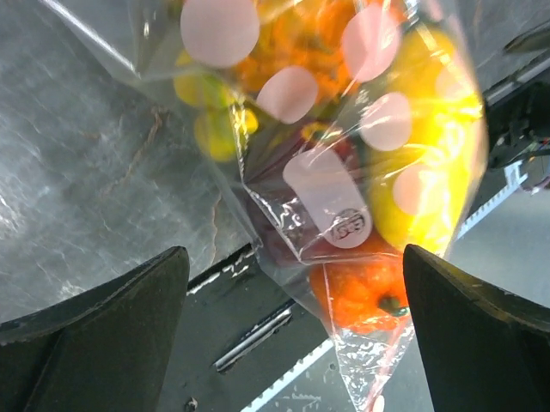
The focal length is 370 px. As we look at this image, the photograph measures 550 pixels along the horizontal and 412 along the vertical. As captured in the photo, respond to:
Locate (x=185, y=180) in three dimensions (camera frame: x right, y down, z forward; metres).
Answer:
(-0.059, -0.017, 0.251)

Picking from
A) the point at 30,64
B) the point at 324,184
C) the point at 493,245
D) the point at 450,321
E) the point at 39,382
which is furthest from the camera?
the point at 493,245

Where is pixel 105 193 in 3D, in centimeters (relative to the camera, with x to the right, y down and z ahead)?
(-10.2, -0.7, 23.0)

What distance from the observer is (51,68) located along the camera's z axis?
207 mm

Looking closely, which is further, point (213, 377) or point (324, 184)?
point (213, 377)

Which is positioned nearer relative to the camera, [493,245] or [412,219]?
[412,219]

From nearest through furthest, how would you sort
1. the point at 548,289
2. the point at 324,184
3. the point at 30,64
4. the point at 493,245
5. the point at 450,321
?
the point at 450,321 < the point at 324,184 < the point at 30,64 < the point at 493,245 < the point at 548,289

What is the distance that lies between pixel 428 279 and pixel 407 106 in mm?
78

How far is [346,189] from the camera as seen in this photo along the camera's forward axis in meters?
0.173

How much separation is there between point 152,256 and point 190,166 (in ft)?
0.211

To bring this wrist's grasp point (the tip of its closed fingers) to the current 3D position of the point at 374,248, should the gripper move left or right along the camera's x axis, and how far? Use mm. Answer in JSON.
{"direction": "right", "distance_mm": 44}

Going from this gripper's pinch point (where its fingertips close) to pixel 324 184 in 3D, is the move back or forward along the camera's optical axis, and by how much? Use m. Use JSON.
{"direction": "forward", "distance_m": 0.021}

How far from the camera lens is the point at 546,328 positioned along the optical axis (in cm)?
6.5

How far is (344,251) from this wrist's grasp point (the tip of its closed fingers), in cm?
5.0

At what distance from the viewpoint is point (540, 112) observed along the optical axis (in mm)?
392

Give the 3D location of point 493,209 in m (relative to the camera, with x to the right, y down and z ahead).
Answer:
(0.262, 0.005, 0.427)

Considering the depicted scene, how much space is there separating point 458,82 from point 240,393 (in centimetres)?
26.9

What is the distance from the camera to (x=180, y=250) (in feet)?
0.470

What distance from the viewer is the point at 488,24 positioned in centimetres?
37.0

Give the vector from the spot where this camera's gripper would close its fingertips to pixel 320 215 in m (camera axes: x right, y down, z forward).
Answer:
(0.014, -0.014, 0.029)

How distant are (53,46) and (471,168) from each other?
0.751 feet

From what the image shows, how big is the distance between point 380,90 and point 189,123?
13.8 cm

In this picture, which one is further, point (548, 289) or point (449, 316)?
point (548, 289)

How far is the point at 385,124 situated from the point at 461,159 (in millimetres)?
47

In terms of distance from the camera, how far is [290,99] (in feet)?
0.476

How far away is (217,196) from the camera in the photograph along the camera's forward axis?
264 mm

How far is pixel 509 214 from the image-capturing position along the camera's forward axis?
44.6 cm
